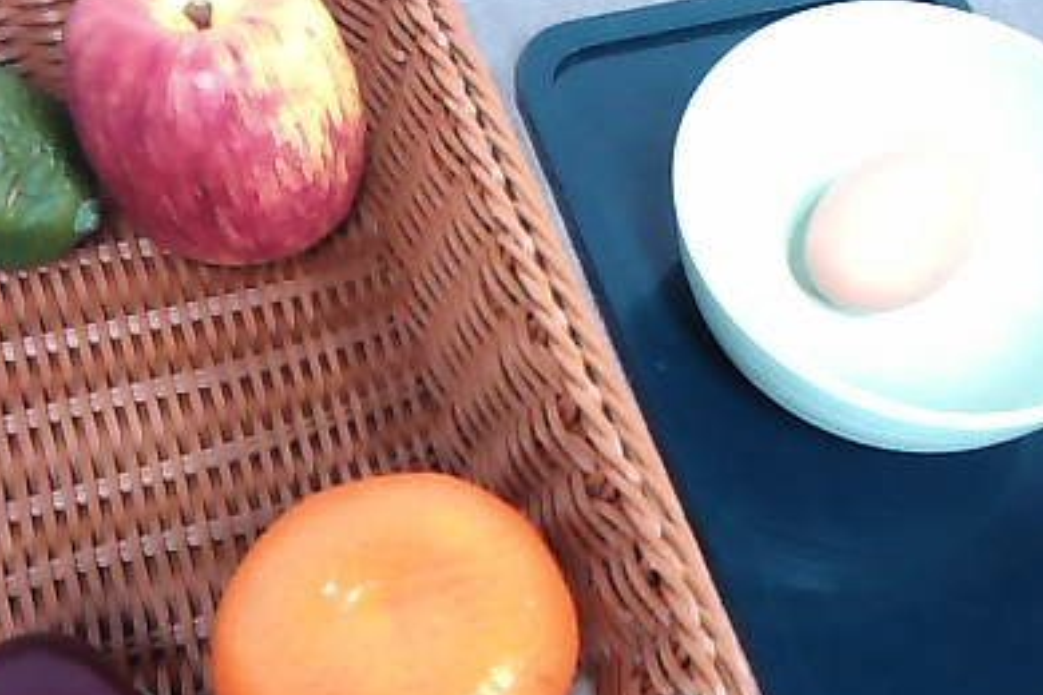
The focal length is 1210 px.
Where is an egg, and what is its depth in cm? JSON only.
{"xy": [891, 225], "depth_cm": 36.0}
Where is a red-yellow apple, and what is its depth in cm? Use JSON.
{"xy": [215, 97], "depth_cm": 28.5}
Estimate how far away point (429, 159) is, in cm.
32.6
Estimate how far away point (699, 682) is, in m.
0.254
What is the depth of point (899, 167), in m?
0.359
